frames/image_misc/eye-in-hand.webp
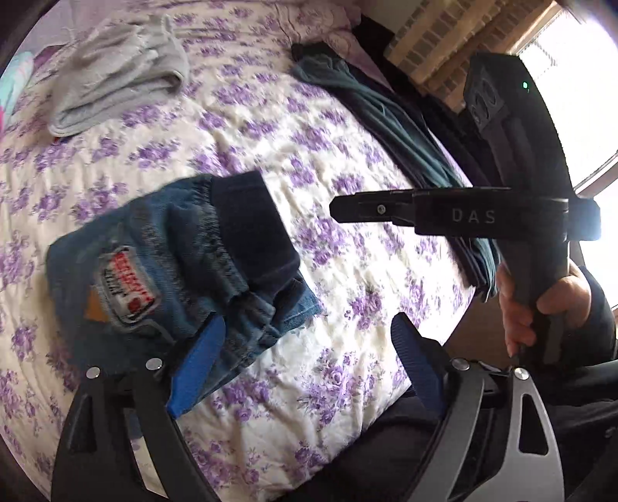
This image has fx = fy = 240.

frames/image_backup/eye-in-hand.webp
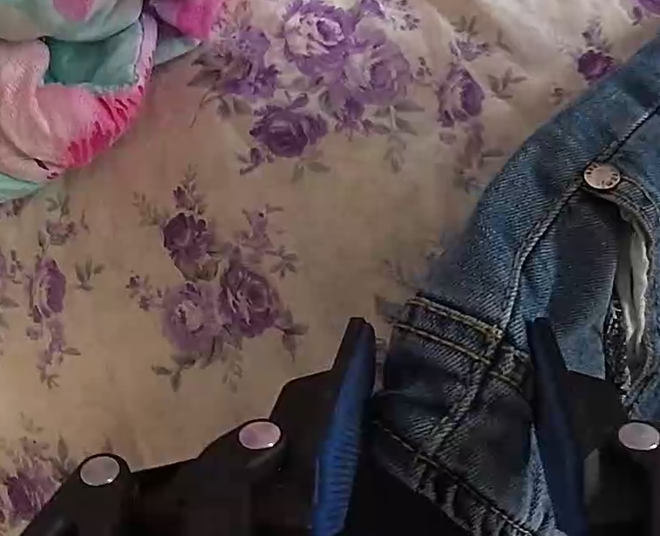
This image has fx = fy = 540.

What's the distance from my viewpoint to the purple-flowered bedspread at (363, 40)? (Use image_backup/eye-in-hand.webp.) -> Approximately 16.6 centimeters.
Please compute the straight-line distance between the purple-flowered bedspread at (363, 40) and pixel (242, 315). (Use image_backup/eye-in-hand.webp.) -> Around 9.7 centimeters, point to point.
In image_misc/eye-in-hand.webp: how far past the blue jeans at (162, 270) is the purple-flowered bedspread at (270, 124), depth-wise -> I'd say 14.7 centimeters.
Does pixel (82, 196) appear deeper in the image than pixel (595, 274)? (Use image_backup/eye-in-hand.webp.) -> Yes
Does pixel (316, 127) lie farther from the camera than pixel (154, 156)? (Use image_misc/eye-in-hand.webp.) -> Yes
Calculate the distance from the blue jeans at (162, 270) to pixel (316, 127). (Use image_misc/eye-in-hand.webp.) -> Close to 31.8 centimeters.
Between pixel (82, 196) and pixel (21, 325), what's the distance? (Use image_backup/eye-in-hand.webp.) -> Looks like 5.0 centimeters.
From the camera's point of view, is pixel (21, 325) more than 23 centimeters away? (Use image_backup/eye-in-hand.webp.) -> No
